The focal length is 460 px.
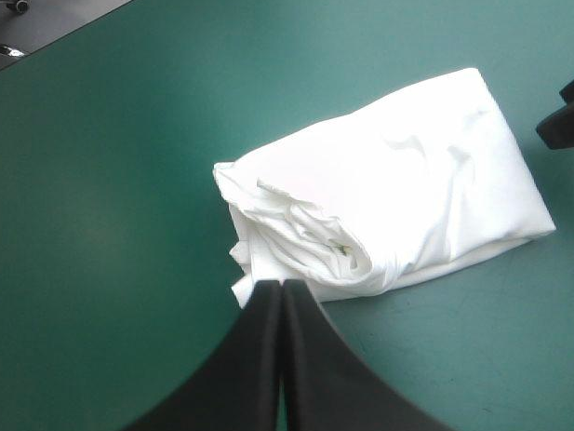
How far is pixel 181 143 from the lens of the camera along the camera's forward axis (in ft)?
1.567

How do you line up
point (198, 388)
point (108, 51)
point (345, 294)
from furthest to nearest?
point (108, 51) → point (345, 294) → point (198, 388)

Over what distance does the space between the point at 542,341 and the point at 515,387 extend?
43 millimetres

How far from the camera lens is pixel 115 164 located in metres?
0.484

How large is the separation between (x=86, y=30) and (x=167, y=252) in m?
0.301

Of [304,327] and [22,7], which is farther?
[22,7]

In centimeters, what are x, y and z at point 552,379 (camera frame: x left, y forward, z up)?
(-20.4, 36.9, -12.6)

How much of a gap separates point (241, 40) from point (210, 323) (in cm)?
30.3

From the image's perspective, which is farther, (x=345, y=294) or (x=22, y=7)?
(x=22, y=7)

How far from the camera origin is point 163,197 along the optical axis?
464mm

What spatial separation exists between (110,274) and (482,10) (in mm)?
455

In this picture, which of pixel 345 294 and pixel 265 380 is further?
pixel 345 294

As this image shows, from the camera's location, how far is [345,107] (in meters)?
0.459

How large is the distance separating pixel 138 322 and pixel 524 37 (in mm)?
460

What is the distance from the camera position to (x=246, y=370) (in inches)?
3.05

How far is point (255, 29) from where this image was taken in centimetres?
50.3

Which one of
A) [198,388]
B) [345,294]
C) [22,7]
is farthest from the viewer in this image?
[22,7]

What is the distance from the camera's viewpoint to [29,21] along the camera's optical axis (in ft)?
5.313

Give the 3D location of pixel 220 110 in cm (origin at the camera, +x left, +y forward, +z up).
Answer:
(7.1, 48.2, 11.2)

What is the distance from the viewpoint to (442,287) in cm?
39.9

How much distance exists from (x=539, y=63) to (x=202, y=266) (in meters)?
0.374

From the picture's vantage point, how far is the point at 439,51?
1.507 ft

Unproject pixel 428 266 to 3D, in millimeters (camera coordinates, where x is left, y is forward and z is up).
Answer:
(-117, 388, -42)
